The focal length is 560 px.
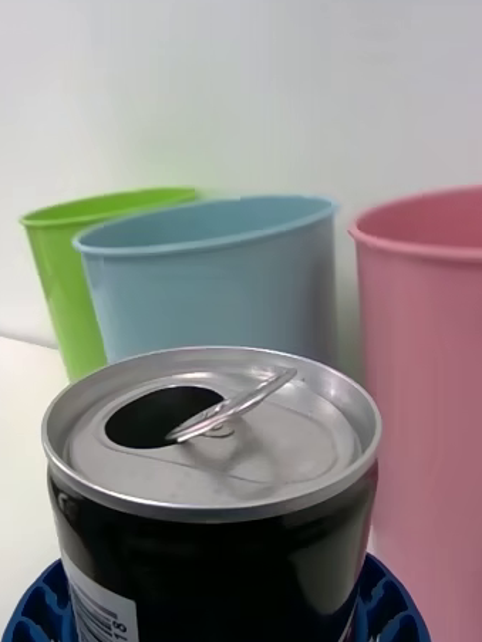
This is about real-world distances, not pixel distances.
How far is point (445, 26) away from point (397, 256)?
0.24 m

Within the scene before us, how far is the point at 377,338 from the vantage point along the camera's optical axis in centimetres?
25.8

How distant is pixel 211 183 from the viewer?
0.54m

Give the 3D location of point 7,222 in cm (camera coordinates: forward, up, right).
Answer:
(77.5, 13.7, -32.5)

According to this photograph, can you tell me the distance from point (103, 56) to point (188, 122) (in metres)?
0.12

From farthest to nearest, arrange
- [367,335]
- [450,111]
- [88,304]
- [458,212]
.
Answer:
1. [88,304]
2. [450,111]
3. [458,212]
4. [367,335]

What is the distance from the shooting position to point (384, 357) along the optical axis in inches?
10.02

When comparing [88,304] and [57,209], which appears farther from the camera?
[57,209]

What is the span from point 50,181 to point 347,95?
39.8 cm

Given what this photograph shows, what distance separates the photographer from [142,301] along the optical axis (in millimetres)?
297

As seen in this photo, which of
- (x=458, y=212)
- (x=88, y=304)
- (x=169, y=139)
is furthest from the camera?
(x=169, y=139)

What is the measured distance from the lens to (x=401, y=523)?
0.905ft

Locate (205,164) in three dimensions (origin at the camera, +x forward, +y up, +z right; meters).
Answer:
(0.537, 0.146, -0.034)

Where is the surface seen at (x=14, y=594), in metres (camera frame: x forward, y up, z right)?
(0.358, -0.187, -0.155)

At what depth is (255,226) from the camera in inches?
16.69

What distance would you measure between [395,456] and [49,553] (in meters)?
0.27

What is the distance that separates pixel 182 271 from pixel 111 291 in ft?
0.16

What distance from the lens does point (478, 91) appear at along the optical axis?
0.38 metres

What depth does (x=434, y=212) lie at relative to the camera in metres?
0.33

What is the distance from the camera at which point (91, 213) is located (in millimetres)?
570

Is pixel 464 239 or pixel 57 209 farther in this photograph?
pixel 57 209

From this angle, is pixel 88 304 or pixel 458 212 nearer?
pixel 458 212
